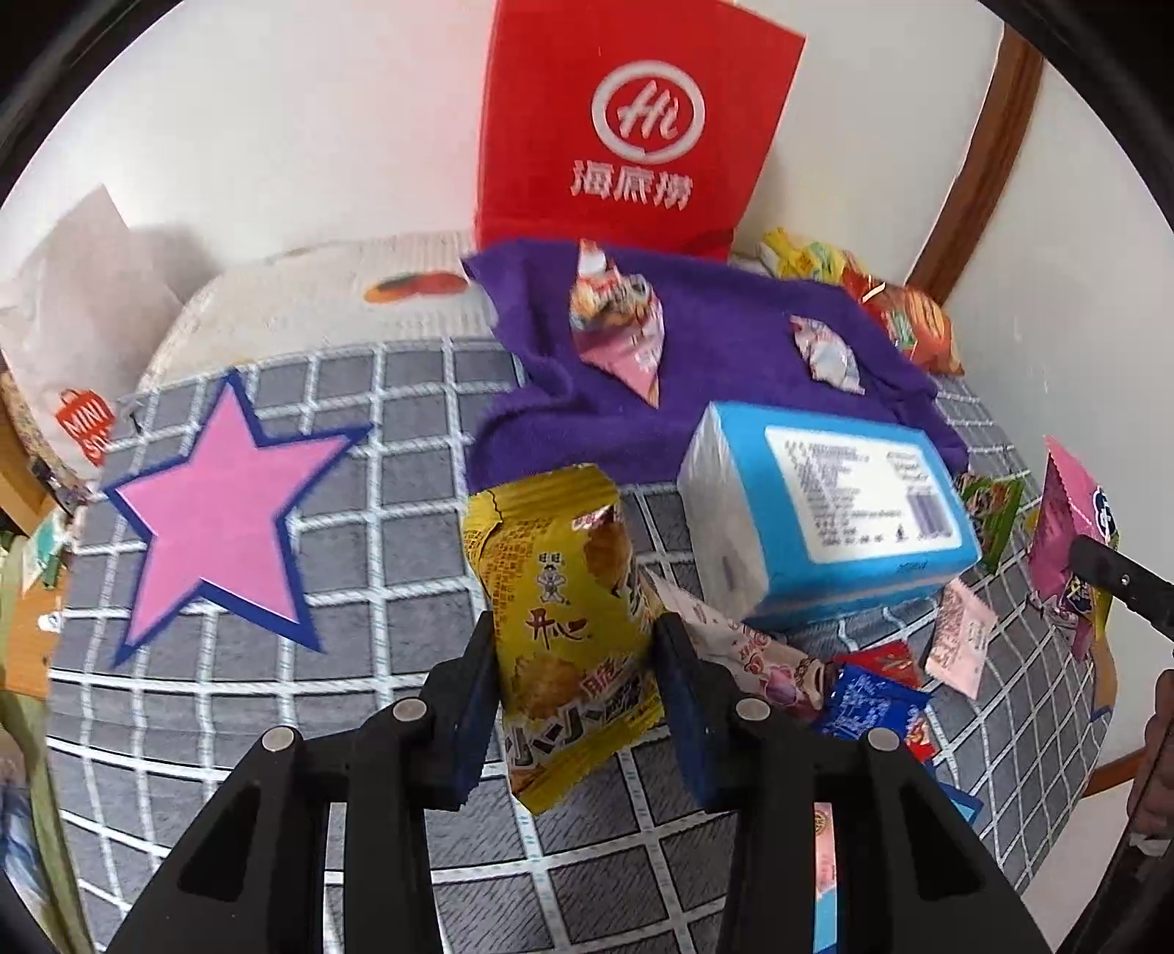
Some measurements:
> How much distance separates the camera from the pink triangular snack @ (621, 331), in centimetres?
23.6 centimetres
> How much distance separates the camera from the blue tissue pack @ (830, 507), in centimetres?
16.0 centimetres
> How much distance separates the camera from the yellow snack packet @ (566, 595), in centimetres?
9.0 centimetres
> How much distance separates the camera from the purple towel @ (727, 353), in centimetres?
30.1 centimetres
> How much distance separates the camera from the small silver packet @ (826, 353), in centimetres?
29.8 centimetres
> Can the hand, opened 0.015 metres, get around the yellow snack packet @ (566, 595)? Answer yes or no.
no
